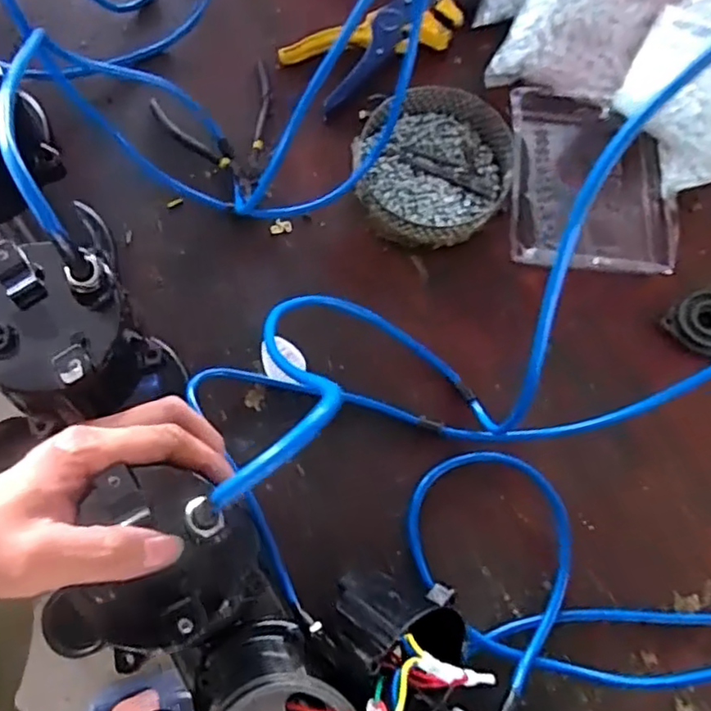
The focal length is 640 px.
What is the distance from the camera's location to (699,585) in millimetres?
575

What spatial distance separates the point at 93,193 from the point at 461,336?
0.361 metres

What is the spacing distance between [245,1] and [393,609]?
59.3cm

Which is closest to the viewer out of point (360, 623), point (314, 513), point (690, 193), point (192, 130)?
point (360, 623)

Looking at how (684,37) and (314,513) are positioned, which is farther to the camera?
(684,37)

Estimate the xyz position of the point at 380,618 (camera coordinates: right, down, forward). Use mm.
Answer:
(15, 181, 444)

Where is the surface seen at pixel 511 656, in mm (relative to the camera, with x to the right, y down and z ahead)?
(116, 233, 515)

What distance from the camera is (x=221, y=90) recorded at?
0.619 m

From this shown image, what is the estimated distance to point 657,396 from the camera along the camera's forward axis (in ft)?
1.711

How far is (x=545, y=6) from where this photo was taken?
25.60 inches

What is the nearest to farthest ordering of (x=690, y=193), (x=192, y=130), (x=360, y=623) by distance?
(x=360, y=623)
(x=192, y=130)
(x=690, y=193)

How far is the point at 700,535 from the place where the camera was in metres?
0.588

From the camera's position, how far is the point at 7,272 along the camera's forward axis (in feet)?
1.016

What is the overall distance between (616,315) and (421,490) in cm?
23.4

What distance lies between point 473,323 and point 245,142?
0.885ft

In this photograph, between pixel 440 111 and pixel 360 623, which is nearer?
pixel 360 623

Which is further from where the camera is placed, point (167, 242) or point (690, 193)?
point (690, 193)

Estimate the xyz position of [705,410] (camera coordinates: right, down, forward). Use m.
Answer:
(0.293, 0.049, 0.605)

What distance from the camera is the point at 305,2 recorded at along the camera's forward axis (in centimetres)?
66.1

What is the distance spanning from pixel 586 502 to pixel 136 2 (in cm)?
64.1

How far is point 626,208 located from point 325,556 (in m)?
0.429

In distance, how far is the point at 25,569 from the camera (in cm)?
25.3

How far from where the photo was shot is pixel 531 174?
657 mm
